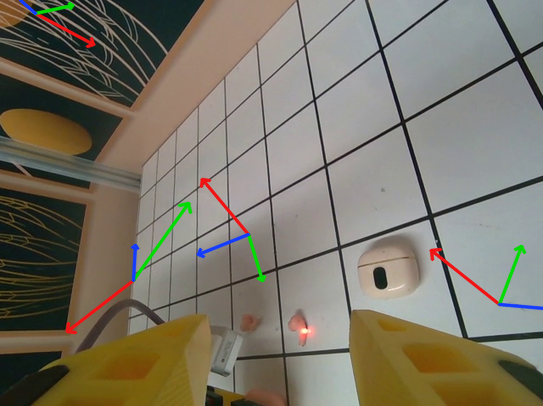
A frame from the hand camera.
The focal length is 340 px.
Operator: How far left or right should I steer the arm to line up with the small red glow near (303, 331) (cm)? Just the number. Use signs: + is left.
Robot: -3.3
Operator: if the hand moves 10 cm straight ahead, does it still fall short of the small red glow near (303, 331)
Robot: Yep
